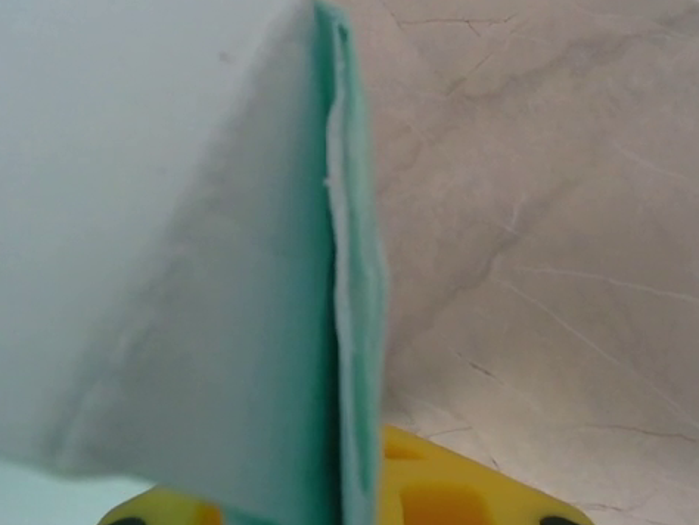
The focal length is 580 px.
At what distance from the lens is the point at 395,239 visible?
14.4 centimetres

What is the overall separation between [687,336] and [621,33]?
0.216 feet

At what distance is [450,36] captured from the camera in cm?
13.9

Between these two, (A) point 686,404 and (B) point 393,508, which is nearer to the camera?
(B) point 393,508

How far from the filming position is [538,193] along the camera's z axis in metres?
0.131

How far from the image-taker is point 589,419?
0.416ft

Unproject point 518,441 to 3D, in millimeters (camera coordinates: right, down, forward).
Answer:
(38, 40, 132)

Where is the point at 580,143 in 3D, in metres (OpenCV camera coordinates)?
(0.051, -0.026, 0.128)

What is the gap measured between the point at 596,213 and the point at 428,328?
4.6cm

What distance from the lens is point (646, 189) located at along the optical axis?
12.3cm

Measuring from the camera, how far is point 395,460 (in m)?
0.079

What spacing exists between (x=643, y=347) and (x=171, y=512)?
100mm

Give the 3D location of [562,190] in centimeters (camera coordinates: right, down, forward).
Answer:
(4.7, -1.6, 12.9)

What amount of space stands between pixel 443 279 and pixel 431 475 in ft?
0.232

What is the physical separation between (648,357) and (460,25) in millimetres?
86

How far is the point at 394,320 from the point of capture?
0.144 meters

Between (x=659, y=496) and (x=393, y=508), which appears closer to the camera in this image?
(x=393, y=508)

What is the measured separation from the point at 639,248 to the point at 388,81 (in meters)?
0.070

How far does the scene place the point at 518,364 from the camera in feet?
0.435

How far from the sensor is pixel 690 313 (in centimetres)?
11.9
